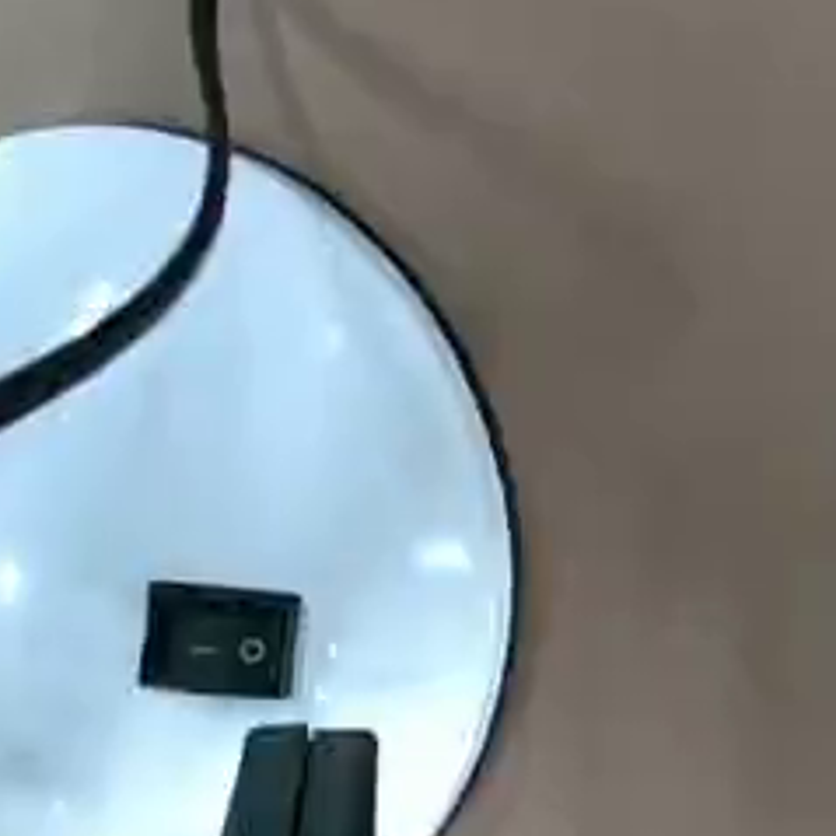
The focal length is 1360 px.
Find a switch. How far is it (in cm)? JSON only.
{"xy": [218, 638], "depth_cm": 20.3}
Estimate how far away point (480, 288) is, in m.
0.205
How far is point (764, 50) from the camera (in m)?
0.191
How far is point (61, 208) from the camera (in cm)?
21.7
